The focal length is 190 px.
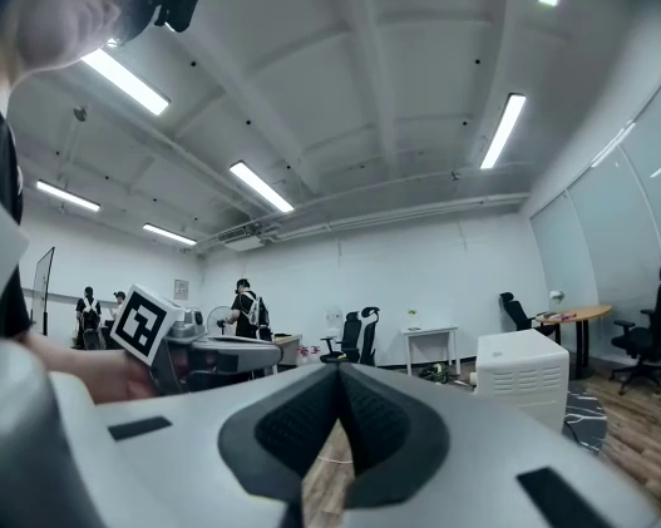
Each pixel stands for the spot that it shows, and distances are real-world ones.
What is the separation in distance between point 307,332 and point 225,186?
323.9 centimetres

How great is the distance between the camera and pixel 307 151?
2.87 m

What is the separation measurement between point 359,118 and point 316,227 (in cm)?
194.4

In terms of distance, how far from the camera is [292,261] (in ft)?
13.55

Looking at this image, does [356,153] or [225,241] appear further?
[225,241]

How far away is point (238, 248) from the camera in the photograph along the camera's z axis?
442.2cm

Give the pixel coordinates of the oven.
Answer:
[528,374]

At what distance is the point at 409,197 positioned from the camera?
3.51 m

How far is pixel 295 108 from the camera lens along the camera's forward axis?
213.8 centimetres

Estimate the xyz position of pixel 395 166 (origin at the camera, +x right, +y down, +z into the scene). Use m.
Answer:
(1.235, -1.891, 3.291)

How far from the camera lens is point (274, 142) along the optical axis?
8.165 feet

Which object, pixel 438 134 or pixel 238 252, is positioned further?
pixel 238 252

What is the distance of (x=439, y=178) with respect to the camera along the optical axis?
3.25 metres

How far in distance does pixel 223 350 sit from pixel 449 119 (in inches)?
144.40

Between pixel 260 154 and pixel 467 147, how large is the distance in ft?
11.88

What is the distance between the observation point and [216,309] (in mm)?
3759

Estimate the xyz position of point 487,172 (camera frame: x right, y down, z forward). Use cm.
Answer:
(289.8, -174.3, 269.4)

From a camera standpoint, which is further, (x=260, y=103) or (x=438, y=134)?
(x=438, y=134)
